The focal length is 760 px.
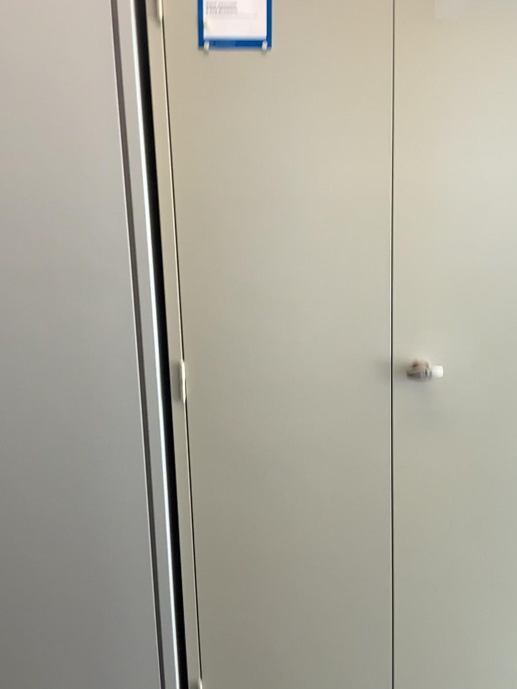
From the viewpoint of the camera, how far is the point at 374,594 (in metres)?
1.84

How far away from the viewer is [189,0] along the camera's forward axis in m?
1.51

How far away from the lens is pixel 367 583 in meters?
1.83

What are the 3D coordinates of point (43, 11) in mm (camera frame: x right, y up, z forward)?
(-421, 653, 1479)

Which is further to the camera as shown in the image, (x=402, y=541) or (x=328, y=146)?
(x=402, y=541)

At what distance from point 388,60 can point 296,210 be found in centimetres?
36

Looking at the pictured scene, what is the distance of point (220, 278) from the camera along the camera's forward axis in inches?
64.6

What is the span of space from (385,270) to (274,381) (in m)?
0.35

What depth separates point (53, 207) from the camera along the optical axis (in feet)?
5.13

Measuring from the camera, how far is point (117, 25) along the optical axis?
1.48m

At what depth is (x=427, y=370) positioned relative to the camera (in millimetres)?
1687

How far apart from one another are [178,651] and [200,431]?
21.7 inches

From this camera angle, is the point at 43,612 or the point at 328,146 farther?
the point at 43,612

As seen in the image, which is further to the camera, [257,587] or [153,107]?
[257,587]

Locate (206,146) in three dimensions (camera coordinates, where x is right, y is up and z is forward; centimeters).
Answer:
(-11, 41, 158)

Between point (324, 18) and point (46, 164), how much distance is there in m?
0.64

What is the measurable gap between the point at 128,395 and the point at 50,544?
400 mm

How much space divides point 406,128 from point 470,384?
0.59 m

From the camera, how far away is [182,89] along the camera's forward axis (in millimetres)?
1547

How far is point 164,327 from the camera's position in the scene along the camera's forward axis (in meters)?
1.66

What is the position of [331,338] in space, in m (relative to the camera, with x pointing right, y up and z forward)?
(0.16, 0.01, 1.69)
